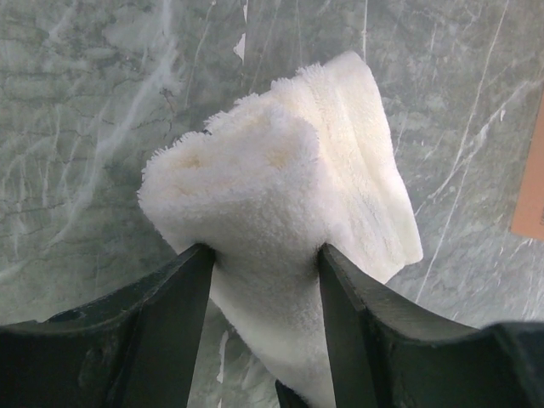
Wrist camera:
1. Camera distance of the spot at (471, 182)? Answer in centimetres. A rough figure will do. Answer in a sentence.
From the viewpoint of this photo, the spot at (471, 182) is 30 cm away.
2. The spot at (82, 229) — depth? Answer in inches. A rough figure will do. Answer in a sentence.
The spot at (82, 229) is at a depth of 5 in.
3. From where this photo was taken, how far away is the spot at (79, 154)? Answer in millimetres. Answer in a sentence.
The spot at (79, 154) appears at a camera distance of 132 mm.
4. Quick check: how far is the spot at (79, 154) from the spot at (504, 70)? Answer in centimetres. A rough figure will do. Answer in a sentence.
The actual distance between the spot at (79, 154) and the spot at (504, 70) is close to 32 cm.
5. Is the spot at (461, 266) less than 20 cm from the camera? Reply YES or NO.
NO.
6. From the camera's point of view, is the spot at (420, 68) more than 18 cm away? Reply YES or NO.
YES.
